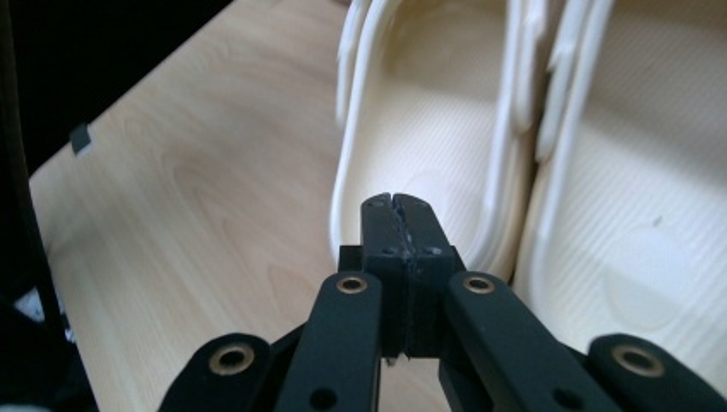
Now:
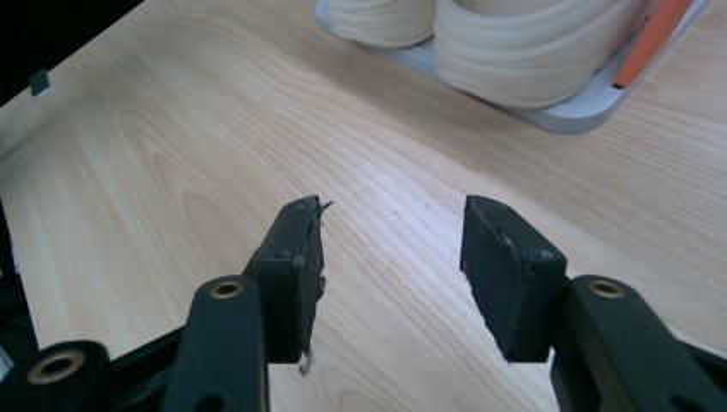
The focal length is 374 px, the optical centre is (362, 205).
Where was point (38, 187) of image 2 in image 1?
[93, 261]
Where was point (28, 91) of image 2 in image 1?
[69, 149]
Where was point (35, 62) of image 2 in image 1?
[74, 116]
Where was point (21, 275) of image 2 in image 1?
[87, 369]
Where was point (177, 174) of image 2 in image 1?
[254, 244]
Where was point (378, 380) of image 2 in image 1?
out of view
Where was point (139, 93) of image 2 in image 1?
[193, 148]
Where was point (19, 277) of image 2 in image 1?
[84, 370]
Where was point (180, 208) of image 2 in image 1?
[265, 286]
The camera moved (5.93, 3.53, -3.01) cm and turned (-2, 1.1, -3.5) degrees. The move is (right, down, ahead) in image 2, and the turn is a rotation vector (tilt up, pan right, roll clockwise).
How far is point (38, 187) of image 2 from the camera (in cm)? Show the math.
Same point in image 1: (93, 261)
Lens distortion: small
Without the rotation = (93, 261) rotated by (2, -1.1, 3.5) degrees = (80, 232)
Parallax in y = 232 − 187 = 45 px
Pixels from centre = 232 − 205 = 27 px
Depth = (focal length × move down − pixels from centre × move ahead) / parallax = (374 × 3.53 − 27 × (-3.01)) / 45 = (1320.22 − (-81.27)) / 45 = 1401.49 / 45 = 31.1 cm
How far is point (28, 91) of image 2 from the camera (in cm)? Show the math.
Same point in image 1: (69, 149)
Lens distortion: small
Without the rotation = (69, 149) rotated by (2, -1.1, 3.5) degrees = (60, 116)
Parallax in x = 60 − 28 = 32 px
Pixels from centre = 60 − 362 = -302 px
Depth = (focal length × move right − pixels from centre × move ahead) / parallax = (374 × 5.93 − (-302) × (-3.01)) / 32 = (2217.82 − 909.02) / 32 = 1308.8 / 32 = 40.9 cm
